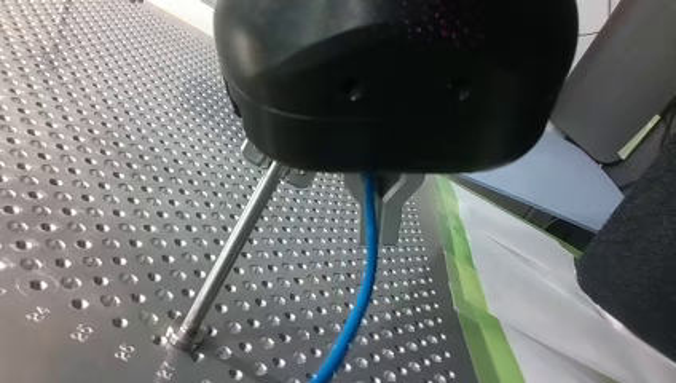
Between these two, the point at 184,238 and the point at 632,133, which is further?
the point at 632,133

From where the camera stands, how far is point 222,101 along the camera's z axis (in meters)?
0.565

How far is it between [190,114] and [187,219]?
0.193 metres

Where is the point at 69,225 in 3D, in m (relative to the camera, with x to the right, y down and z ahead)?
(-0.151, 0.011, 0.268)

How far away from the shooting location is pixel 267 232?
369 mm

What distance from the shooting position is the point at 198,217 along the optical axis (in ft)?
1.105

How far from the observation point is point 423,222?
0.567 meters

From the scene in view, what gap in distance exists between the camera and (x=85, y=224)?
27.4 cm

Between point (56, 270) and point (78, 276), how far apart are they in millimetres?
10

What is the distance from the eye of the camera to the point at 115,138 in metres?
0.370

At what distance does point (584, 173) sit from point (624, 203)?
400 millimetres

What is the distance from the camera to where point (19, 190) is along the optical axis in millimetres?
269

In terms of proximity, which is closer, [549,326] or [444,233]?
[549,326]

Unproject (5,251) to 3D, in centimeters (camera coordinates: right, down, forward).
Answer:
(-16.0, 2.1, 23.0)

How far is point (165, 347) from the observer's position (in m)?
0.231

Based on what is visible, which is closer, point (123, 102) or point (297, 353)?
point (297, 353)

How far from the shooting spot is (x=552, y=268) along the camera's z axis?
74.3 cm

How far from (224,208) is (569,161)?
1.054 meters

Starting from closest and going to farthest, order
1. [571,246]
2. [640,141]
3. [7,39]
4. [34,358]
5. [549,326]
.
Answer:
[34,358]
[7,39]
[549,326]
[571,246]
[640,141]

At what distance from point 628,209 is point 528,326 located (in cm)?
41.9

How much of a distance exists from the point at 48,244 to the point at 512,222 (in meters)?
0.715

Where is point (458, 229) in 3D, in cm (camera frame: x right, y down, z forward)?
(14.6, 2.8, 61.4)

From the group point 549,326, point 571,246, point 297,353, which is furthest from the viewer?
point 571,246
